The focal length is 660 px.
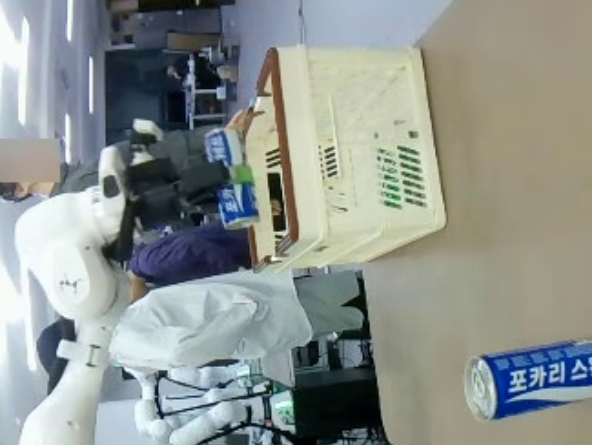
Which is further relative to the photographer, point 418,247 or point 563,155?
point 418,247

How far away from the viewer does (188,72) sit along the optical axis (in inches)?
230.42

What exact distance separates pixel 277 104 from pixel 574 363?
48.9cm

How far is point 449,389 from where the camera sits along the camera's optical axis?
0.848m

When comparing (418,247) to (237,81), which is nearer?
(418,247)

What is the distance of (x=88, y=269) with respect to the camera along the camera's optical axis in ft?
2.836

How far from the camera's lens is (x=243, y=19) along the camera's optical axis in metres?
6.560

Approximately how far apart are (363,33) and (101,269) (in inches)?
115.33

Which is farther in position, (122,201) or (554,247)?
(122,201)

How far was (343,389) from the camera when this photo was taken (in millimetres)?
3130

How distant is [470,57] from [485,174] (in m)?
0.139

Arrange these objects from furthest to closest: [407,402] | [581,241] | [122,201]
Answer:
1. [407,402]
2. [122,201]
3. [581,241]

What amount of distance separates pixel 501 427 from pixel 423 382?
0.235 metres

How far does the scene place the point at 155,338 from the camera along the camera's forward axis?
1.883 metres

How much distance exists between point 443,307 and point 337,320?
127.3cm

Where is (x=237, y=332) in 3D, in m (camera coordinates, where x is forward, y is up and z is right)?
(1.956, -0.325, -0.177)

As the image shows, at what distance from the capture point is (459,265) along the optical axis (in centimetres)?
79.4

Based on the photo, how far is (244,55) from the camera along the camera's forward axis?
6.272 m

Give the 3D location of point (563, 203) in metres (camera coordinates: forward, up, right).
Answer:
(0.567, 0.022, 0.241)

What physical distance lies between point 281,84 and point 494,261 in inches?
13.23

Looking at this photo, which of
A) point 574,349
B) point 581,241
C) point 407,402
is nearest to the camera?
point 574,349

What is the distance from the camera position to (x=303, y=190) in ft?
2.576

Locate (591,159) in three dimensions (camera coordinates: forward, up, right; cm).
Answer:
(52.3, 5.9, 24.8)
